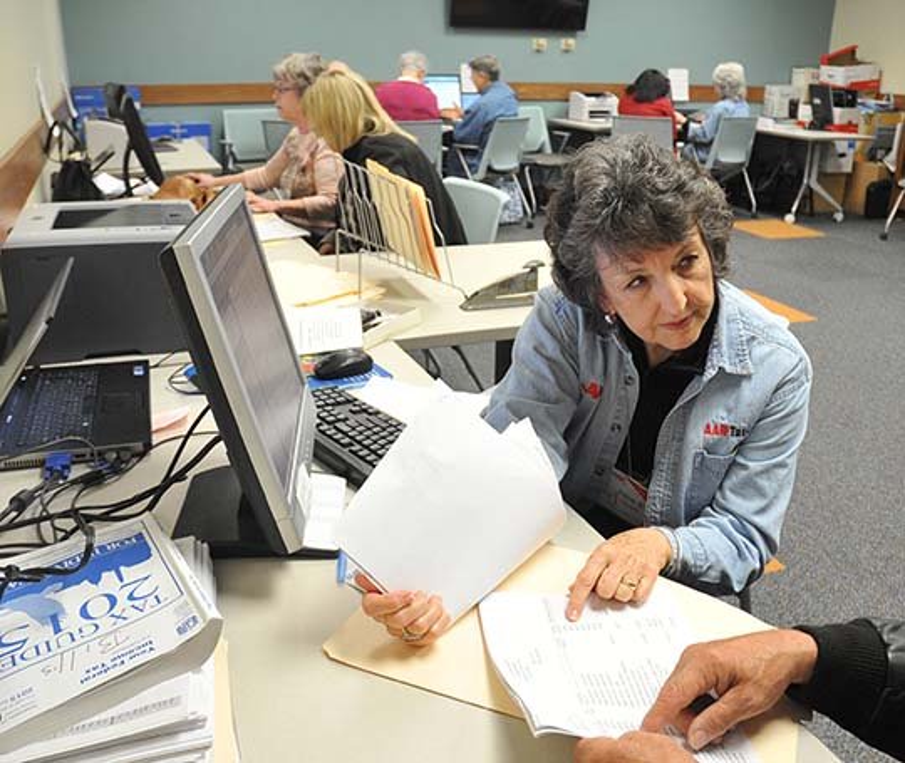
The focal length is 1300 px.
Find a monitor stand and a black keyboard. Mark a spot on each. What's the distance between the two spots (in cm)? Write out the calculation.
Monitor stand: pixel (228, 519), depth ≈ 158.5 cm
Black keyboard: pixel (351, 433), depth ≈ 179.4 cm
Offset across the image ≈ 16.4 cm
Depth offset = 179.4 - 158.5 = 20.9 cm
Straight-line distance = sqrt(offset across the image^2 + depth offset^2) = sqrt(16.4^2 + 20.9^2) = 26.6 cm
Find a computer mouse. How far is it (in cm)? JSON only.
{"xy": [342, 364], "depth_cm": 201.0}
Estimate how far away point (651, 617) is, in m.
1.44
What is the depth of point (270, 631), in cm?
145.6
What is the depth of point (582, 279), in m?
1.72
